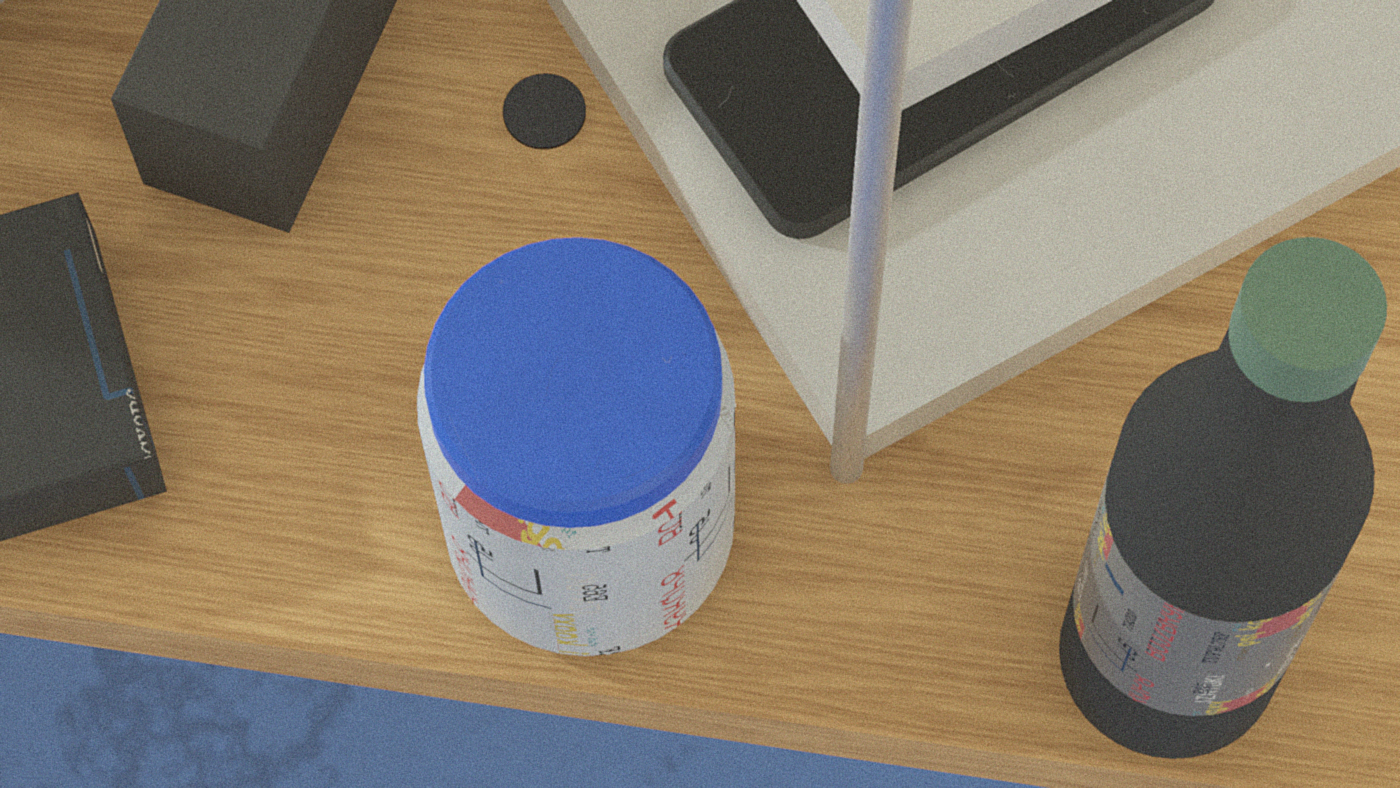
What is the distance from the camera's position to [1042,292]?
2.895 ft

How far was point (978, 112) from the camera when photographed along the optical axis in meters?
0.895

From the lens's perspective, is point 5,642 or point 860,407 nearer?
point 860,407

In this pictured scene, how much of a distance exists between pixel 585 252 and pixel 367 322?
13.3 centimetres

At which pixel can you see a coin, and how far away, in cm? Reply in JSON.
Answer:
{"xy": [544, 111], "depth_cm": 92.3}

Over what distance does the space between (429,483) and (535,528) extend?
11.1 centimetres

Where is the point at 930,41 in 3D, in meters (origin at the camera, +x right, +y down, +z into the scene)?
(0.050, -0.076, 0.677)

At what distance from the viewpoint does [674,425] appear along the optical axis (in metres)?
0.767

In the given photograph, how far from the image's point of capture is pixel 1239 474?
693 millimetres

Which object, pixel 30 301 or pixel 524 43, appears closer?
pixel 30 301

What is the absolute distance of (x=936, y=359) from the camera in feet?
2.870

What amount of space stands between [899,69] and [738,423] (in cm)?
24.1

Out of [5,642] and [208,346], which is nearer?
[208,346]

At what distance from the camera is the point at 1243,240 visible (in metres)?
0.897

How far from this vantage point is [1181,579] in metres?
0.727

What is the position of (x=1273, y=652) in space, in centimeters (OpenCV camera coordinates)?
(14.1, 6.3, 77.3)

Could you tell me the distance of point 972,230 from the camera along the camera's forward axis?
89.0cm

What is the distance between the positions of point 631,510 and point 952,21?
158mm
